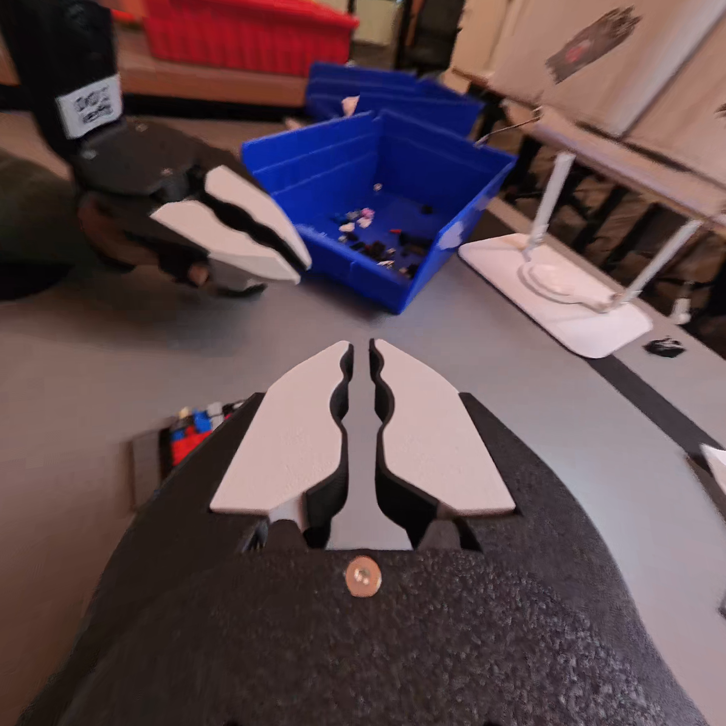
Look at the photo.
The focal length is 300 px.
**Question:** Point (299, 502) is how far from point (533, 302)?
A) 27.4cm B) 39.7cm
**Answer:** B

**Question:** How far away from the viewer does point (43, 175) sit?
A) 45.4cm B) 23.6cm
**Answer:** B

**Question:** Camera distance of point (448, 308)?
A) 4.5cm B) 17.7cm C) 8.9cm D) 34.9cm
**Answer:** D

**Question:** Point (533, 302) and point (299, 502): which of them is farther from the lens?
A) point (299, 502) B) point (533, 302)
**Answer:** B

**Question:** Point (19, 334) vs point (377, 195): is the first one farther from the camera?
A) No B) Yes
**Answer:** A

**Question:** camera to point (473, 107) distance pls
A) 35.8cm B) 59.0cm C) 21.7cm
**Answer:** B

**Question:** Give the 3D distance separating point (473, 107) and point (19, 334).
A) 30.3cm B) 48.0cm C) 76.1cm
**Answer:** C

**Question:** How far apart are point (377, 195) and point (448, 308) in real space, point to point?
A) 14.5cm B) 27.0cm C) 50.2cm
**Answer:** B

